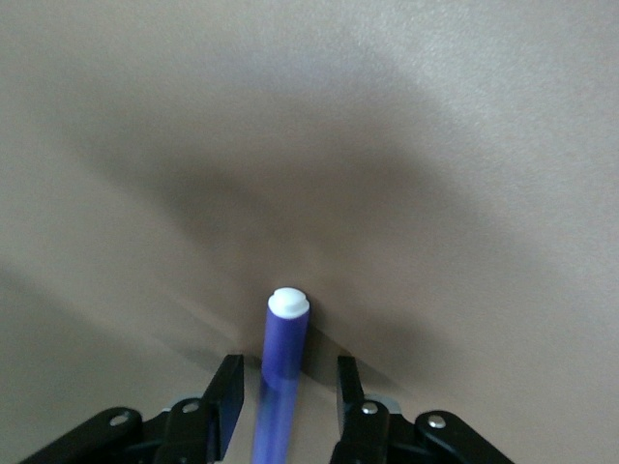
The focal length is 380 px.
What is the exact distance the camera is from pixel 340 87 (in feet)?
0.382

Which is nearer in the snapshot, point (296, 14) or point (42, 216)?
point (296, 14)

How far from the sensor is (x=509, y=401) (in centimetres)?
15.8

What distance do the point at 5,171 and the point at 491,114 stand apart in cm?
17.0

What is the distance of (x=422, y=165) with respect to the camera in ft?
0.405

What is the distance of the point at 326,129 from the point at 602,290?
0.378 ft

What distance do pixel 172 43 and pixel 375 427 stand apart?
130mm

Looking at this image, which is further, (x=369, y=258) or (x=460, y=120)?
(x=369, y=258)

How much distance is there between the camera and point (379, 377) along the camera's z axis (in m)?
0.159

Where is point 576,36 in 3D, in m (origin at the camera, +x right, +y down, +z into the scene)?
(0.075, -0.057, 0.106)

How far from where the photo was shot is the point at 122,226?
141 mm

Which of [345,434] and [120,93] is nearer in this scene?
[345,434]

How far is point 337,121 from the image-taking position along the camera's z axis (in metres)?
0.120

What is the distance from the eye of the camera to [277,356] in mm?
144

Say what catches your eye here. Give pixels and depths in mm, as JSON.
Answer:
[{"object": "purple pen", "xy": [287, 338], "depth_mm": 140}]

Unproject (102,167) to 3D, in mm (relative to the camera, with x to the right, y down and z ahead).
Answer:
(-75, -24, 133)

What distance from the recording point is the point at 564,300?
0.138 metres

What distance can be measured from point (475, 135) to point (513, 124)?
0.038ft
